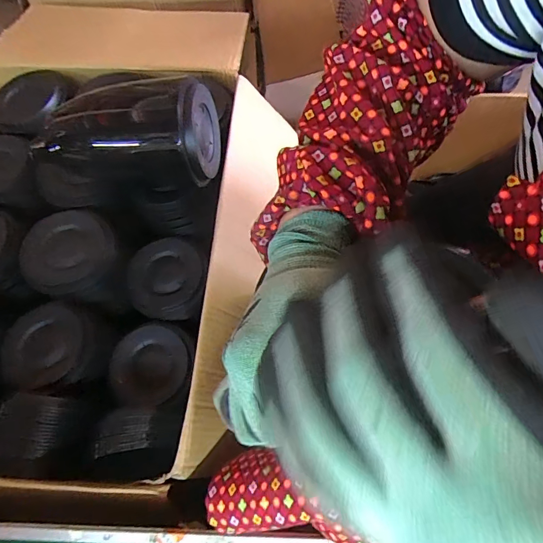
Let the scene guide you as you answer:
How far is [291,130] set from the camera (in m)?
0.694

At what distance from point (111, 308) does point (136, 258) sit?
7.9 cm

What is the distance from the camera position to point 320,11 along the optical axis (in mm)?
1260

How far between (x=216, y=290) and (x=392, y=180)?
0.959 feet

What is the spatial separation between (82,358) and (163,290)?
137mm

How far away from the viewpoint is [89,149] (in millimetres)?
494

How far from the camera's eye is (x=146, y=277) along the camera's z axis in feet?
1.842

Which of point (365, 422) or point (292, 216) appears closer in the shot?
point (365, 422)

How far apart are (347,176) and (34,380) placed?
468mm

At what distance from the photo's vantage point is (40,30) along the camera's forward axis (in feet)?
2.612

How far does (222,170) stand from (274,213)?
0.309 m

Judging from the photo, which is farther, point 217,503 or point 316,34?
point 316,34

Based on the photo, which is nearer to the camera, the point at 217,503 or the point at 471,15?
the point at 471,15

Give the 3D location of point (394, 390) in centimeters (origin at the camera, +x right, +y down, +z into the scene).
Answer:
(3.5, 3.3, 11.0)

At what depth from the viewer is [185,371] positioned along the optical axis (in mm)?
542

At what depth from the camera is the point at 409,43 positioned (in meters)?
0.263

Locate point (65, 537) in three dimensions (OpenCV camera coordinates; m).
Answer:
(-0.190, 0.246, 0.362)

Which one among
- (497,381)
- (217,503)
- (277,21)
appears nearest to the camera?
(497,381)

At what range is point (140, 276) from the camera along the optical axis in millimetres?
560

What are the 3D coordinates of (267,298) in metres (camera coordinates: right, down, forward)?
(-0.002, 0.015, 0.218)

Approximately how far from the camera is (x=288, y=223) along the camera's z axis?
26.1 centimetres

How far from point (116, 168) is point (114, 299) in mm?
177

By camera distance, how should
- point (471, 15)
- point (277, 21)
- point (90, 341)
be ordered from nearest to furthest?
point (471, 15)
point (90, 341)
point (277, 21)
